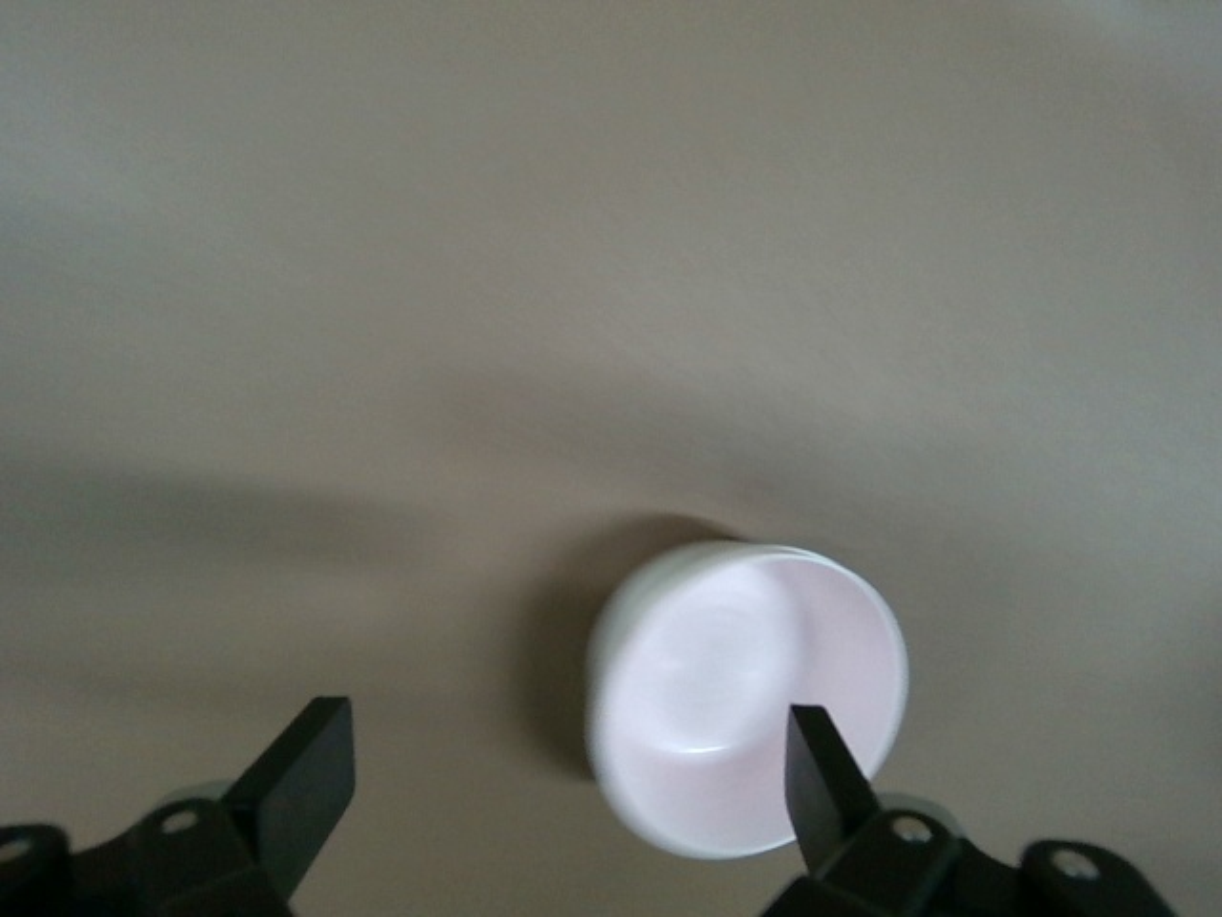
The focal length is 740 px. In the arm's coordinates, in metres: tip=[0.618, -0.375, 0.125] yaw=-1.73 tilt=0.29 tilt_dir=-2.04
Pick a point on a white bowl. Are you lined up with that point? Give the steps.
White bowl: pixel (728, 631)
Going straight down, the gripper lands at: (502, 580)
Gap right in the image ≈ 0.086 m
Gap up in the image ≈ -0.026 m
Image right, in the arm's axes = (cos(yaw), sin(yaw)) = (cos(-1.73), sin(-1.73)) = (-0.159, -0.987)
Image up, in the arm's axes = (-sin(yaw), cos(yaw)) = (0.987, -0.159)
Move = gap right * image right + gap up * image up = 0.086 * (-0.159, -0.987) + (-0.026) * (0.987, -0.159) = (-0.039, -0.081) m
New position = tip + move = (0.618, -0.375) + (-0.039, -0.081) = (0.579, -0.456) m
Length of the move = sqrt((-0.039)^2 + (-0.081)^2) = 0.090 m
Lined up (within 0.02 m)? 0.090 >= 0.02, so no
